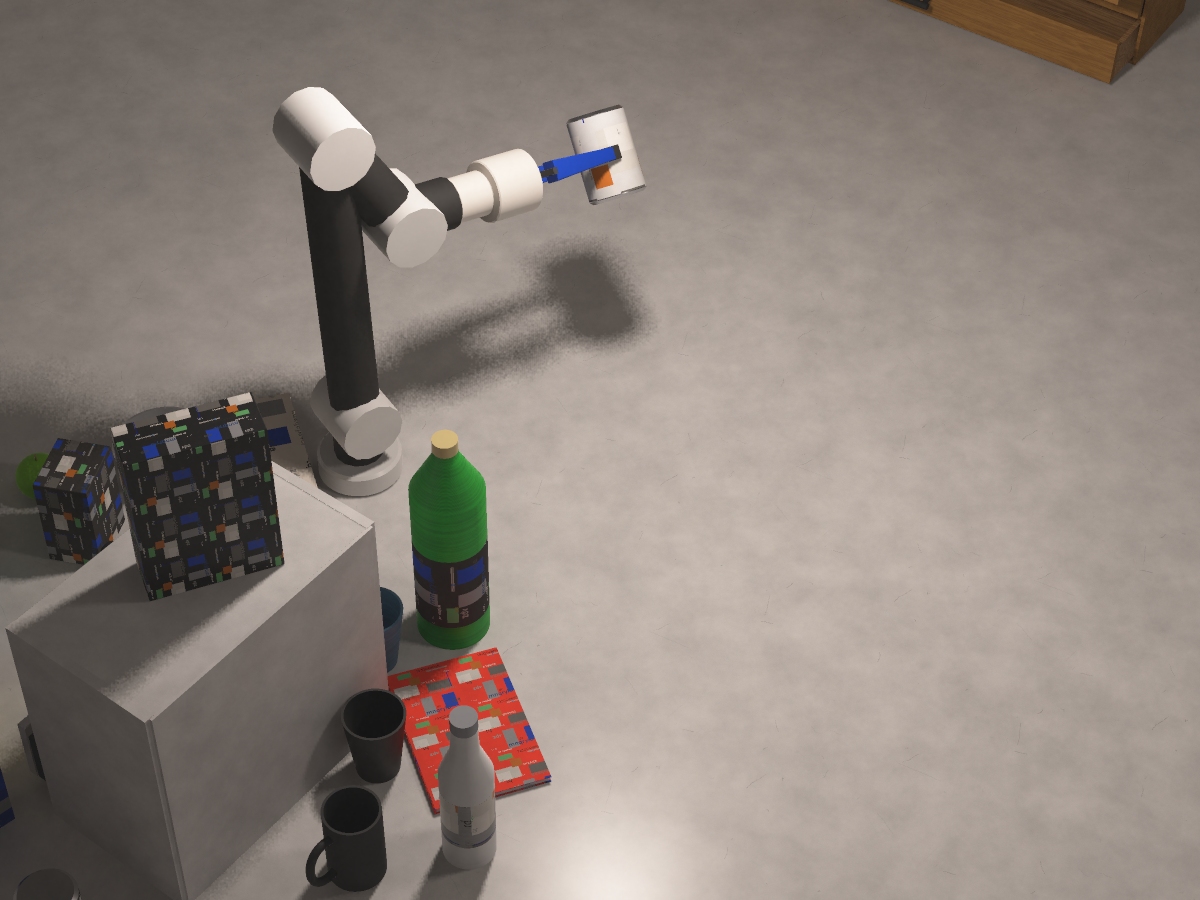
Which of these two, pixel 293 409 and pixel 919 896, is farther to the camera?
pixel 293 409

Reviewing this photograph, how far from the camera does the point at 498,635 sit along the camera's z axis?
2.708 meters

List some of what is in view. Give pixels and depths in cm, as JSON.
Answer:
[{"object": "mug", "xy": [350, 840], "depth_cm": 238.1}]

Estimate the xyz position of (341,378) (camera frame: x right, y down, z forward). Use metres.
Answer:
(-0.315, -0.087, 2.747)

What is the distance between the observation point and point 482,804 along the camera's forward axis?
239.6 cm

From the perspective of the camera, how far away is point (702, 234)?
10.640 ft

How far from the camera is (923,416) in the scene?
2984mm

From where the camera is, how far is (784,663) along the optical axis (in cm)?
268.3

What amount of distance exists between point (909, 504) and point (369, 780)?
0.790 meters

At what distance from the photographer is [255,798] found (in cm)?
244.9

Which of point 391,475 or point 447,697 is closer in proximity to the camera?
point 447,697

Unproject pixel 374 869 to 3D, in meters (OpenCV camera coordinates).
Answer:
(-0.243, 0.453, 2.434)

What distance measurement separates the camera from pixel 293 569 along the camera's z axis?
2350 millimetres

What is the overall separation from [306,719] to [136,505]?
14.55 inches

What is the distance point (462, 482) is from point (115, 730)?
487 millimetres

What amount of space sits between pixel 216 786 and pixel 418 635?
0.407 meters

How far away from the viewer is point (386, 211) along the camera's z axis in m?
2.589

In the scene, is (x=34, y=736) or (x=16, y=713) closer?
(x=34, y=736)
